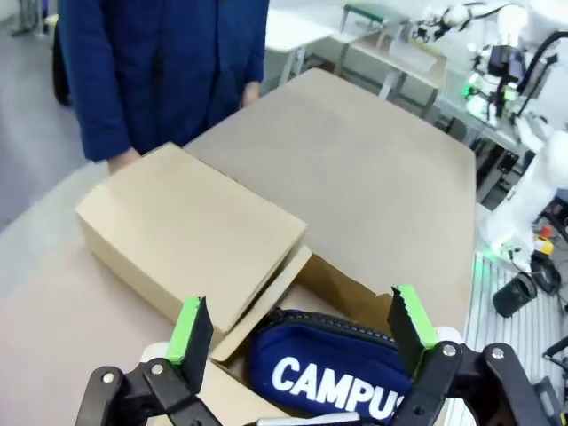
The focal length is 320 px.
- Which is further into the scene, the surface at <184, 244> or the surface at <338, 237>?
= surface at <338, 237>
- Depth reading at the surface at <378, 169> in mm?
= 678
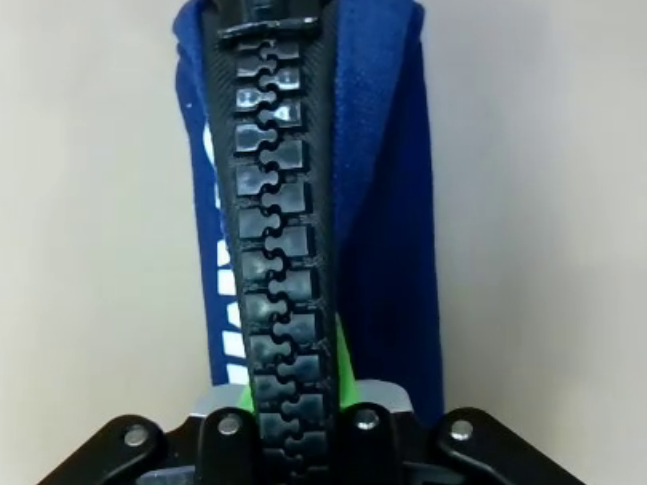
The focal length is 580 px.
- Which is further into the scene, the surface at <326, 138> or the surface at <106, 227>?
= surface at <106, 227>
- Depth reading at the surface at <331, 56> in mm?
= 107
